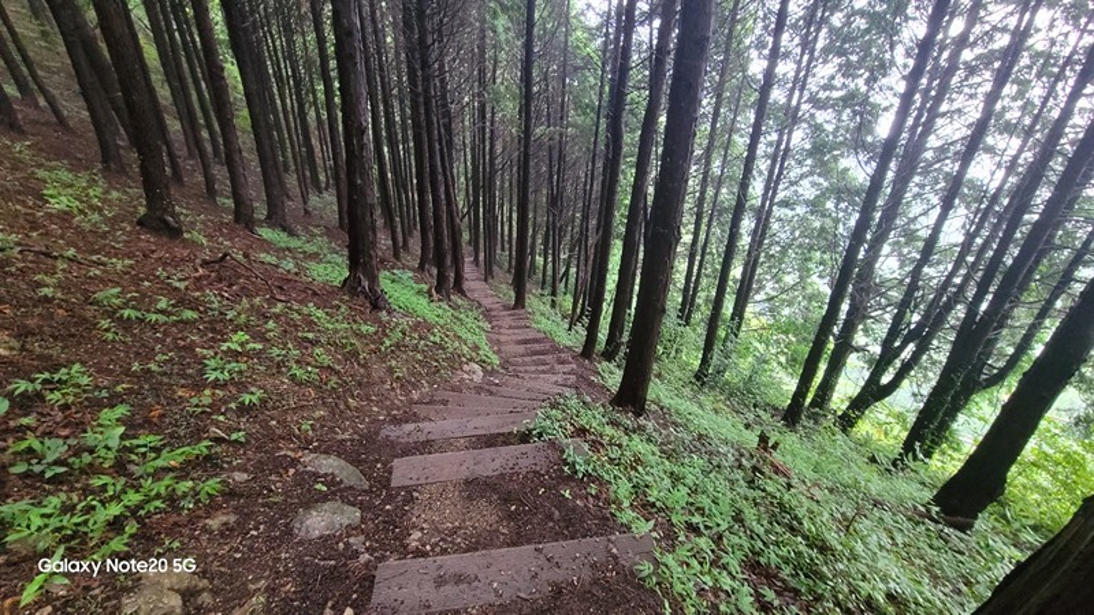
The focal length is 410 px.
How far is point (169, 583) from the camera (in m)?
2.254
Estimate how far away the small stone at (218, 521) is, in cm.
267.6
